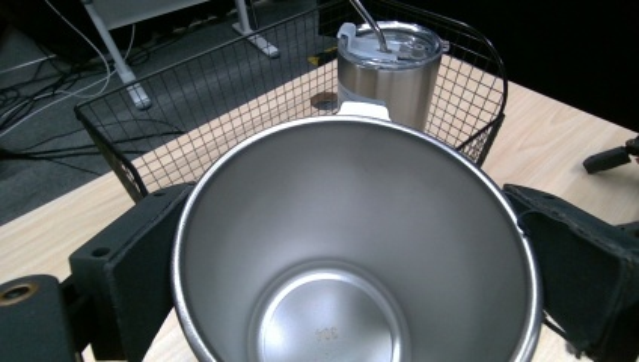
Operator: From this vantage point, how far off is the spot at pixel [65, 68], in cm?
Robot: Roughly 181.5 centimetres
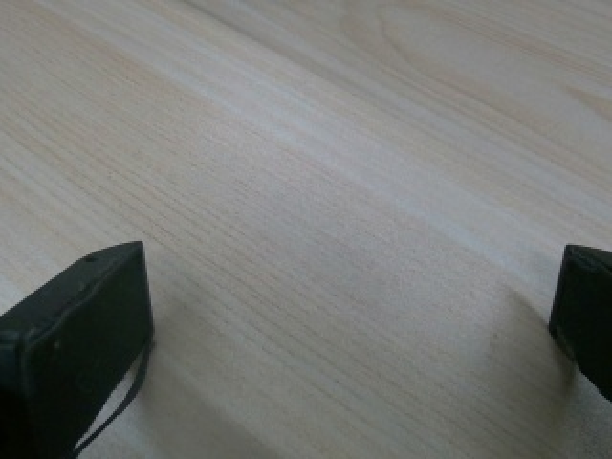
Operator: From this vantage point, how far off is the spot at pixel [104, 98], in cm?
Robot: Roughly 13.2 centimetres
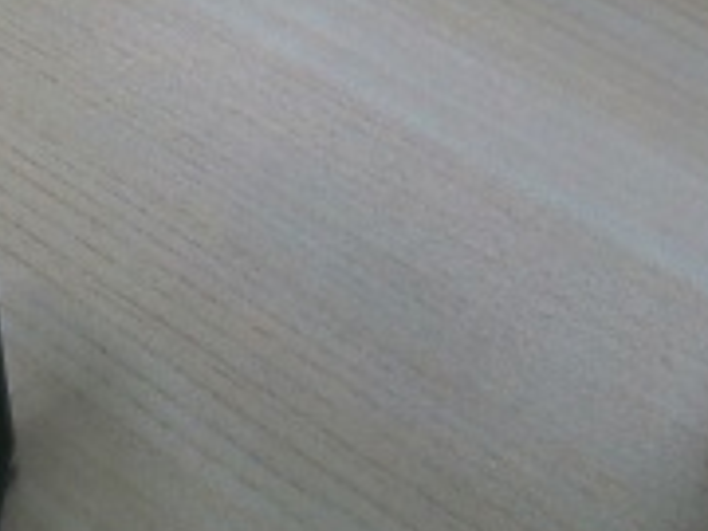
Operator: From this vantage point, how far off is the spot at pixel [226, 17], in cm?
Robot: Roughly 12.5 centimetres
